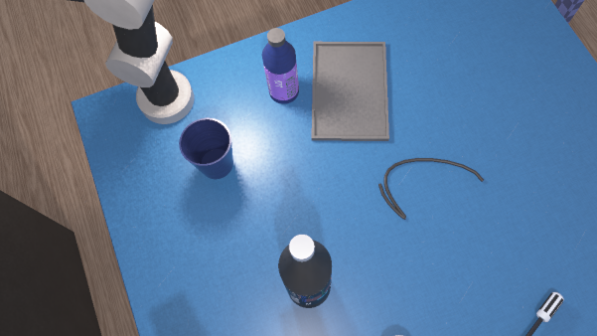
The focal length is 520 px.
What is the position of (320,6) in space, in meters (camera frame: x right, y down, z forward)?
(0.081, -0.589, 1.911)

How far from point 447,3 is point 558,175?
433 mm

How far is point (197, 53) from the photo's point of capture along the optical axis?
1.860 m

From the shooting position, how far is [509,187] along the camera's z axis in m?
0.961

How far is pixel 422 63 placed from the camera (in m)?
1.067

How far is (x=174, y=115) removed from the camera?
40.06 inches

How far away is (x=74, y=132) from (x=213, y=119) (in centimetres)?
102.7

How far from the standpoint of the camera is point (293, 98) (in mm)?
1041

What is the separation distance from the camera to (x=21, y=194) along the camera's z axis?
5.561ft

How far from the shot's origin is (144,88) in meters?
0.961

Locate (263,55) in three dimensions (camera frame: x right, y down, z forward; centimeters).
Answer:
(-6.1, -19.9, 92.9)

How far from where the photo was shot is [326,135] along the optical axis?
101.4 cm

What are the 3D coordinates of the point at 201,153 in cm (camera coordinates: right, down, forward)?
(-18.3, -2.7, 99.6)

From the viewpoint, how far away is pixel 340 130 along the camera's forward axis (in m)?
1.016
